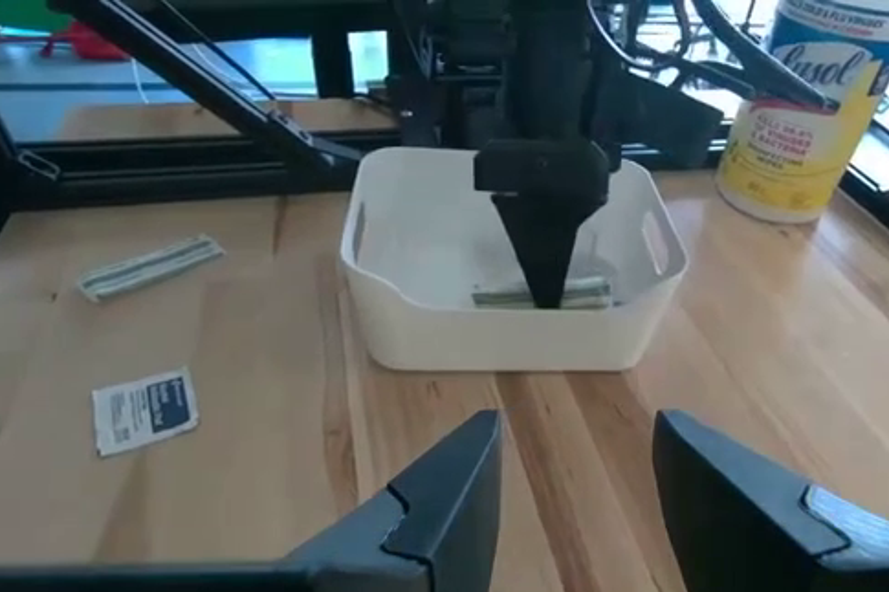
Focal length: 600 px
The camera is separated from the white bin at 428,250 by 45.4 cm.
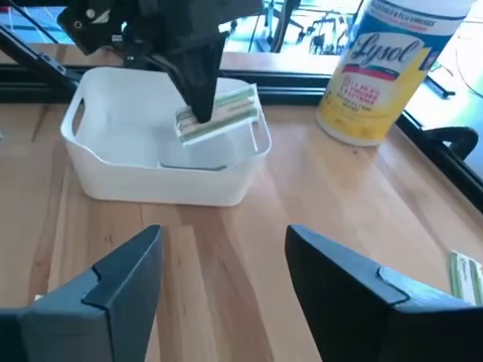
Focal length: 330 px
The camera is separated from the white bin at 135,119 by 43.4 cm.
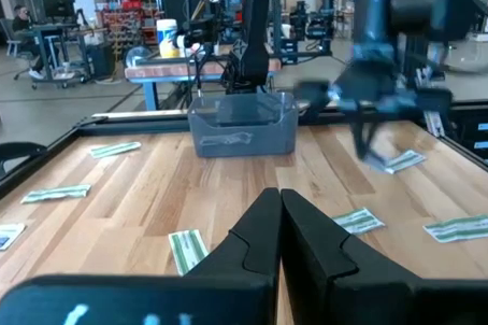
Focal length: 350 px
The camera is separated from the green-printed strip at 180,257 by 37.6 cm.
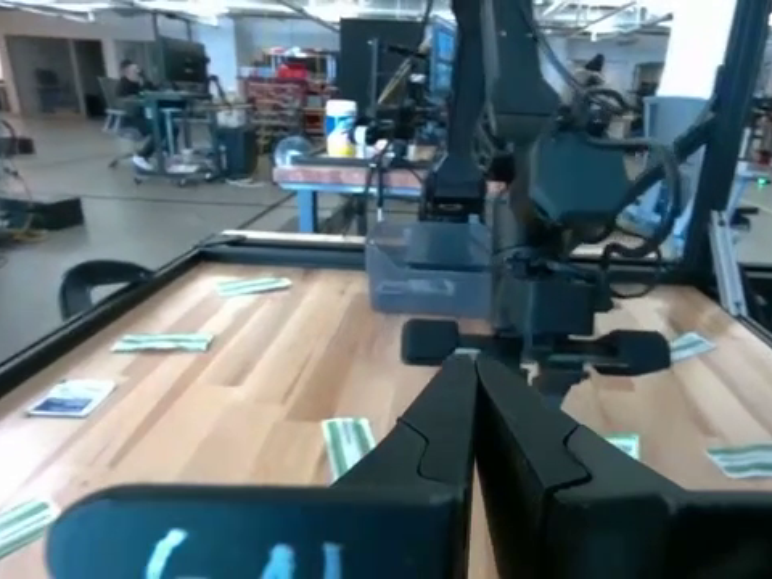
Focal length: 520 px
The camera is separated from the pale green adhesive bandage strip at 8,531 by 30.5 cm.
